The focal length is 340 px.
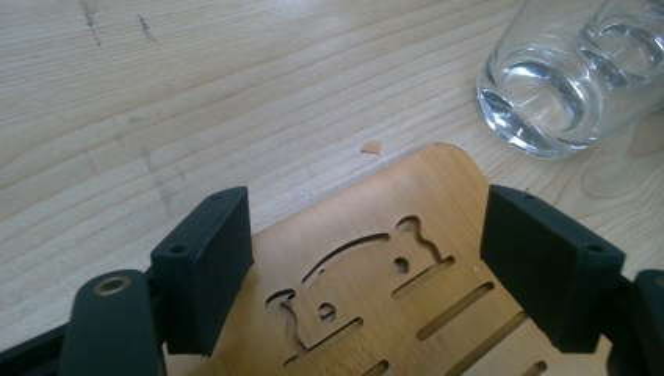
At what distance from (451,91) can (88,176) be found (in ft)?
0.540

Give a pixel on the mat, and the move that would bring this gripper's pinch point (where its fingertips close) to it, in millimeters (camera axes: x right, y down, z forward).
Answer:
(407,282), offset (17, 27, 8)

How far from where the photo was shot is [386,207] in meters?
0.132

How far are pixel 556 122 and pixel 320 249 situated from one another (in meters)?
0.132

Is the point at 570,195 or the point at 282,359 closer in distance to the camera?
the point at 282,359

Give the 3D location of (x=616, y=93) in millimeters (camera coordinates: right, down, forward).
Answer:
(140, -47, 166)

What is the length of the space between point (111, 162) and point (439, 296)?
0.132m

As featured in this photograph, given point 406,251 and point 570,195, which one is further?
point 570,195

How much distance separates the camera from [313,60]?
166 millimetres

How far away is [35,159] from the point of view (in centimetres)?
12.5

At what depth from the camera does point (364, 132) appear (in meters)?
0.153

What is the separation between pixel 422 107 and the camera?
16.5 centimetres

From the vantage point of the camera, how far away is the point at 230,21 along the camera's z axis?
0.168 meters

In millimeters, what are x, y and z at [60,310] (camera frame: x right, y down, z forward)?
(-87, 39, 107)

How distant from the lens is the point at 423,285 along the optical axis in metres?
0.121

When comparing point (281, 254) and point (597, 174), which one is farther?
point (597, 174)

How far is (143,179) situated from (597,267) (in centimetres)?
14.0

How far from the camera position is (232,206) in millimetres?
84
